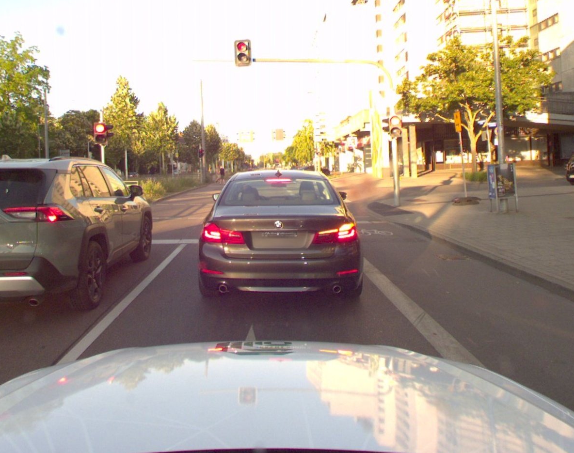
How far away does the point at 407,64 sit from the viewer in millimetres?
66722

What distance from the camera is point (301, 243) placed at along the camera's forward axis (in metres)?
4.73

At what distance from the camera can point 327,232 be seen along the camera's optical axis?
188 inches

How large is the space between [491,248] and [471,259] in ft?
1.55

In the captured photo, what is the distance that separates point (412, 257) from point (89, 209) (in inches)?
204

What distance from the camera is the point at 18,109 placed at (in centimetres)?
6150

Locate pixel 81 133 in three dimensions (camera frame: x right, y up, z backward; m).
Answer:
(-33.83, 14.81, -72.84)

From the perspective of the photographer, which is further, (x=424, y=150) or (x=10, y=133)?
(x=424, y=150)

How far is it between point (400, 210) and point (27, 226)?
41.1ft

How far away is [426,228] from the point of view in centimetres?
1044

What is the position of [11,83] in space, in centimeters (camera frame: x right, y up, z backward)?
(-4227, 2151, -6628)

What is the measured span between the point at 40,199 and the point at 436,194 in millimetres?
19145

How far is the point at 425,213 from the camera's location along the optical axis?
44.8ft

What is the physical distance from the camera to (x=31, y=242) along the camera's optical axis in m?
4.20

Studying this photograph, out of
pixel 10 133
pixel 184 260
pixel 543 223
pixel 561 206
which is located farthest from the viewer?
pixel 10 133

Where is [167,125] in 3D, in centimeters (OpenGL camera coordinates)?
(-897, 736, -3344)

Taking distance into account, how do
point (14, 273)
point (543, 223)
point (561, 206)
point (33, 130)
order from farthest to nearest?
point (33, 130) → point (561, 206) → point (543, 223) → point (14, 273)

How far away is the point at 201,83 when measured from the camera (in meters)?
43.4

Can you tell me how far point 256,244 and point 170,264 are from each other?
3133mm

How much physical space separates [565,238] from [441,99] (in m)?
26.4

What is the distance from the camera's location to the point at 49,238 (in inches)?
165

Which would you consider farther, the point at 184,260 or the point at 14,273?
the point at 184,260

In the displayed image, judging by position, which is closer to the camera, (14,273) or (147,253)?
(14,273)
